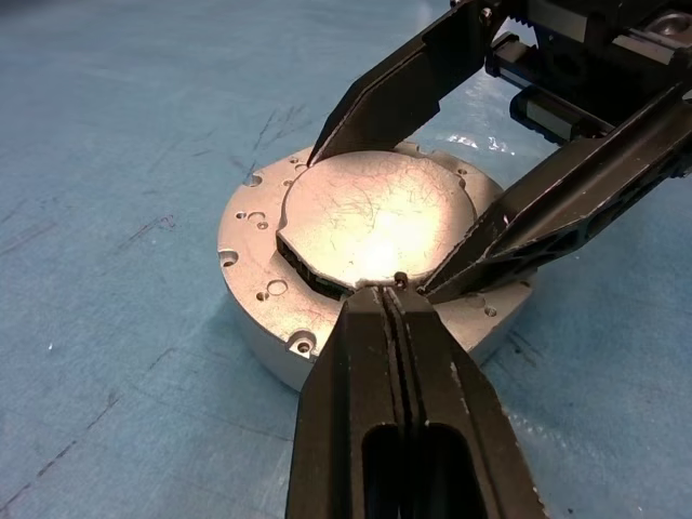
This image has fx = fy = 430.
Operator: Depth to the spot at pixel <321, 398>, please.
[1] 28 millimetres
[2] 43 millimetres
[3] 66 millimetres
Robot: 3
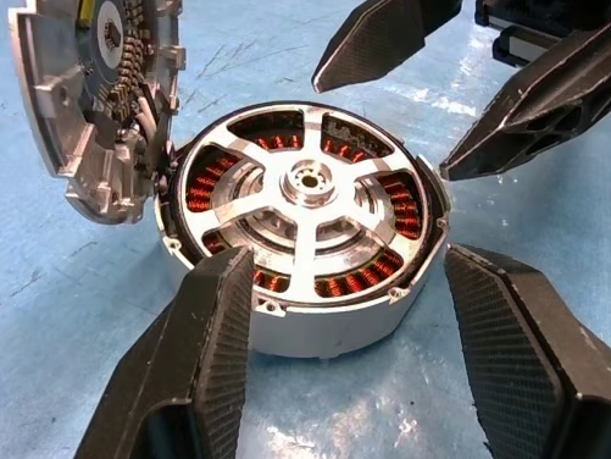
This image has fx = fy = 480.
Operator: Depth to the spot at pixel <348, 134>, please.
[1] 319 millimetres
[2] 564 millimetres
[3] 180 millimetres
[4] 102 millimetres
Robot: 3
